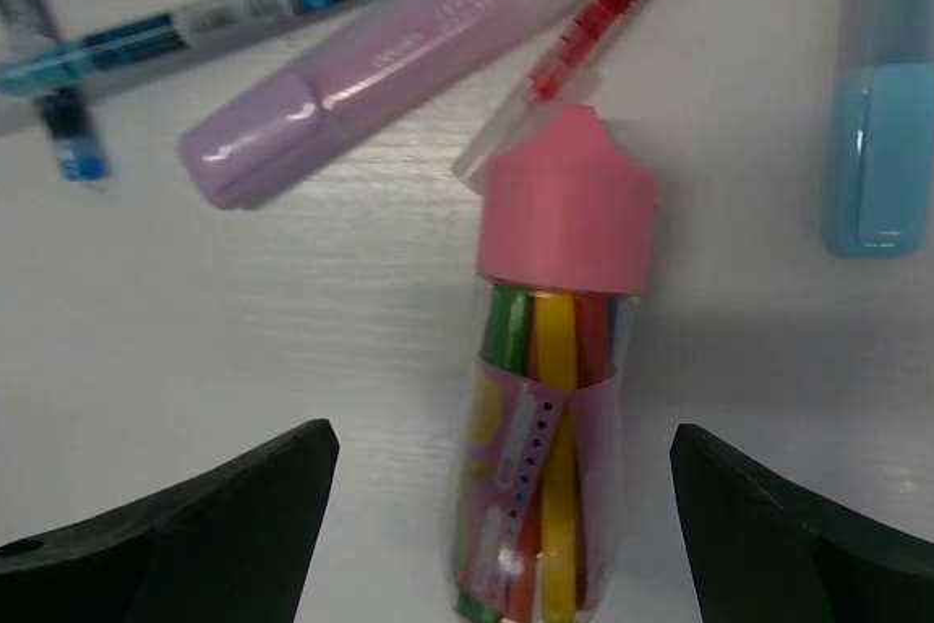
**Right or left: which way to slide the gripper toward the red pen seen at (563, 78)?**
right

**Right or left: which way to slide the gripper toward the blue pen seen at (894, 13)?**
right

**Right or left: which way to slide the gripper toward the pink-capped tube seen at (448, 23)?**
left

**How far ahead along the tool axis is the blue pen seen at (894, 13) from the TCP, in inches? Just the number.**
3.4

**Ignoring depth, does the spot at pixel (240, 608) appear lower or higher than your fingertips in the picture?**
Lower.

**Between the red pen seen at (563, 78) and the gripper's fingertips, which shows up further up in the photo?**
The red pen seen at (563, 78).

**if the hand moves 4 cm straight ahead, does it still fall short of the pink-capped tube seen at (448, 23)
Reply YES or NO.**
YES.

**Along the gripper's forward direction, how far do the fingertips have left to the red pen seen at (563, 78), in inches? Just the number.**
3.2

